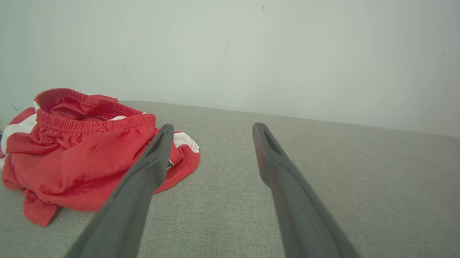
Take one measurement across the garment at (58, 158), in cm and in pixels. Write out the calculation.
Real size ≈ 18.1 cm
Endpoints: (23, 204), (108, 97)
Size in pixels = sqrt((108 - 23)^2 + (204 - 97)^2) = 137 px
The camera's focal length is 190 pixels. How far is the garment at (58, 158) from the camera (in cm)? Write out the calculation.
Depth = focal length * real size / size in pixels = 190 * 18.1 / 137 = 25.1 cm
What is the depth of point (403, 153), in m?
0.365
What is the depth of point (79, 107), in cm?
29.7
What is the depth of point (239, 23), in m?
0.530
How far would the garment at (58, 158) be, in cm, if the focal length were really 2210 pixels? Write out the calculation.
Depth = focal length * real size / size in pixels = 2210 * 18.1 / 137 = 292.0 cm
